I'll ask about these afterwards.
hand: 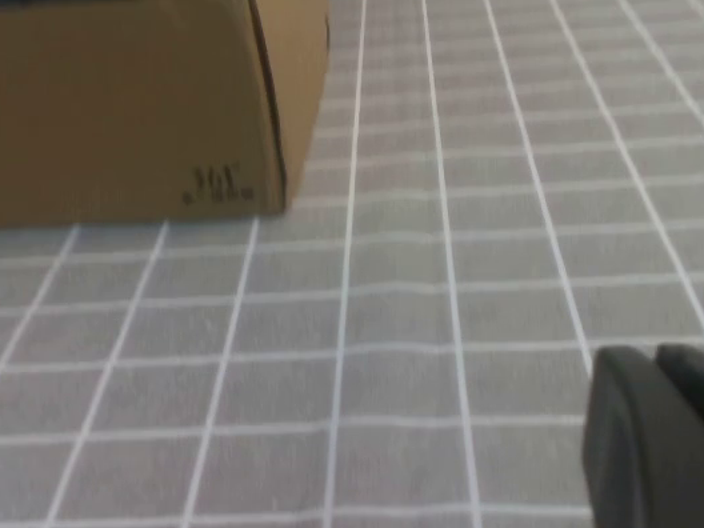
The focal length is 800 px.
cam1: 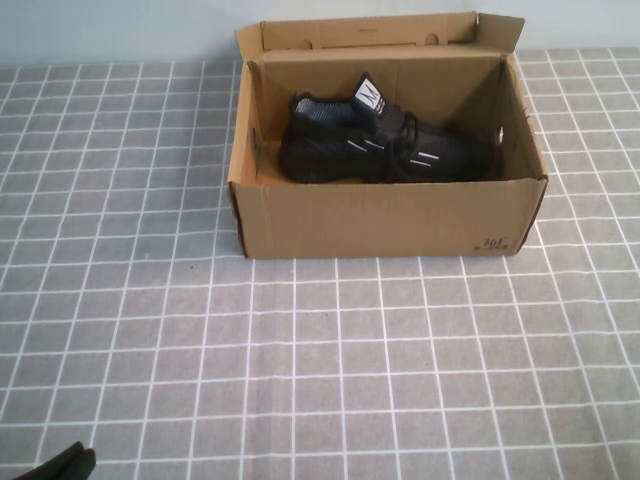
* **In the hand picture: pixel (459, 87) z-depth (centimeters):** 51.6
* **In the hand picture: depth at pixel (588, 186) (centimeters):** 41.1
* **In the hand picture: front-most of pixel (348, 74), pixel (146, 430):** pixel (146, 430)
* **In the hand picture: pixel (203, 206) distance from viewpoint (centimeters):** 41.1
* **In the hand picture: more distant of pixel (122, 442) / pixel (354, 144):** pixel (354, 144)
